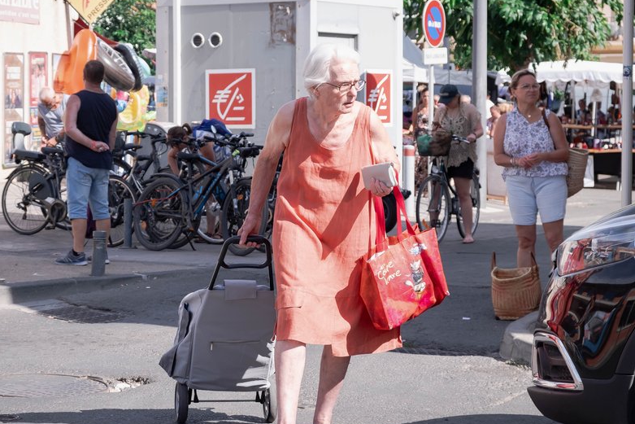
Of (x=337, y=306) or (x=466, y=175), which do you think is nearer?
(x=337, y=306)

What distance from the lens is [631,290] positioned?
14.3 ft

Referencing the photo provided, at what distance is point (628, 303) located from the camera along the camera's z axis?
4.34 meters

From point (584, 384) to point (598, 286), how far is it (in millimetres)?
373

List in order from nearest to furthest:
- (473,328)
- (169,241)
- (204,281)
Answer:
(473,328) → (204,281) → (169,241)

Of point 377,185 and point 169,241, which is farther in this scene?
point 169,241

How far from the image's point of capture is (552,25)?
818 inches

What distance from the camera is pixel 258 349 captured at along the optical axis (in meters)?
5.53

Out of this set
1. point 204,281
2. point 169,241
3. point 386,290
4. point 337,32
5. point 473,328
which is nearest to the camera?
point 386,290

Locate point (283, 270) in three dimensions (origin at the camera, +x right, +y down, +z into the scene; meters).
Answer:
(-0.15, 0.25, 5.04)

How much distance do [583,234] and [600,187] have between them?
20158 millimetres

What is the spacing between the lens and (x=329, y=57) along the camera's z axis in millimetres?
5057

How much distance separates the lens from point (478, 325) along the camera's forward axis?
861 cm

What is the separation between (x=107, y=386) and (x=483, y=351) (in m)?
2.45

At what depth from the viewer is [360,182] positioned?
519 centimetres

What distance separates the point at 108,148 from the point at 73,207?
2.09 feet

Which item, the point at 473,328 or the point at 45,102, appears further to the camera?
the point at 45,102

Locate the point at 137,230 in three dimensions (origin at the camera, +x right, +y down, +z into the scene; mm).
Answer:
(-1916, 199, 12665)

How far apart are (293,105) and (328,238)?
2.01ft

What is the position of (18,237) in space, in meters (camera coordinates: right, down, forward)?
(-3.42, 0.29, 13.57)

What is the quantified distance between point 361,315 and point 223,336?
0.72 meters

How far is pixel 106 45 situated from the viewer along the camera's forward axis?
16514mm

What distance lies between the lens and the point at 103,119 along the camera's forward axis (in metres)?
11.0
